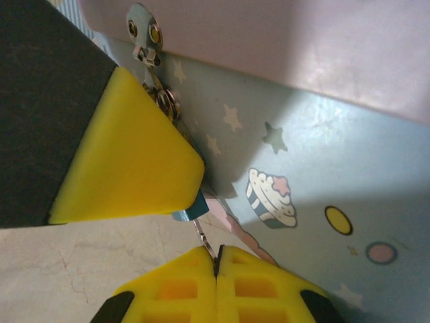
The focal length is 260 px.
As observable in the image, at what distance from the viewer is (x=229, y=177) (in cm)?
8.0

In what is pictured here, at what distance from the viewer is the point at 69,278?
0.220 metres

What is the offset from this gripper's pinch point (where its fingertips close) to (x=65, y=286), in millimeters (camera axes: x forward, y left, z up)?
(124, 122, -68)

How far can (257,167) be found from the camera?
67 millimetres

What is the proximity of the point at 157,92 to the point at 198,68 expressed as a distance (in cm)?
2.6

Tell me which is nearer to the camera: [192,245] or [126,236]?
[192,245]

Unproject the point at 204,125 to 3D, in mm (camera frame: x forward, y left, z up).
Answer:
(79, 2, 11)

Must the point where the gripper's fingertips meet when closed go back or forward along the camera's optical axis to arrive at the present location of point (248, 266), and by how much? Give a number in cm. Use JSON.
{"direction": "back", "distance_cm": 1.7}

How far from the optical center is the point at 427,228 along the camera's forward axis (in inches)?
1.51

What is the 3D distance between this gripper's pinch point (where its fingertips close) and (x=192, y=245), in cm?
8.6

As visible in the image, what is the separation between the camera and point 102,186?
54 mm

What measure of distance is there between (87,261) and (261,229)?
0.196 m

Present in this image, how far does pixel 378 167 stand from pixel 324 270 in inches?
1.26

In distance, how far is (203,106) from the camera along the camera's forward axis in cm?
7.3

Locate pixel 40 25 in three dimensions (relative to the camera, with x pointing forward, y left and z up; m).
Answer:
(0.046, 0.030, 0.024)

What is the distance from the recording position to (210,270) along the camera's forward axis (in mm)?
74

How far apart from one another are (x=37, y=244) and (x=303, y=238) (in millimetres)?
296

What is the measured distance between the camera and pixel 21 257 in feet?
0.897

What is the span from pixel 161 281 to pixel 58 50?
58 millimetres

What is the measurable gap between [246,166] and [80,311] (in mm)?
197

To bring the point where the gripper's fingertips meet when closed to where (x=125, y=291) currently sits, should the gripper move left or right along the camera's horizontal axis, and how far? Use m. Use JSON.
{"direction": "left", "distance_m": 0.023}

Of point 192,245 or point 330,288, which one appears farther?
point 192,245

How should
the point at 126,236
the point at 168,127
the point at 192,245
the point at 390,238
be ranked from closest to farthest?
the point at 390,238 < the point at 168,127 < the point at 192,245 < the point at 126,236

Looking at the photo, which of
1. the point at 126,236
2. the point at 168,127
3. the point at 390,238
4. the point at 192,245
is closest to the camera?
the point at 390,238

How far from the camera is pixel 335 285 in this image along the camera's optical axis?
60 millimetres

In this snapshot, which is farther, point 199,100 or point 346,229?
point 199,100

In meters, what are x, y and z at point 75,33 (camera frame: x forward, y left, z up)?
(0.050, 0.026, 0.025)
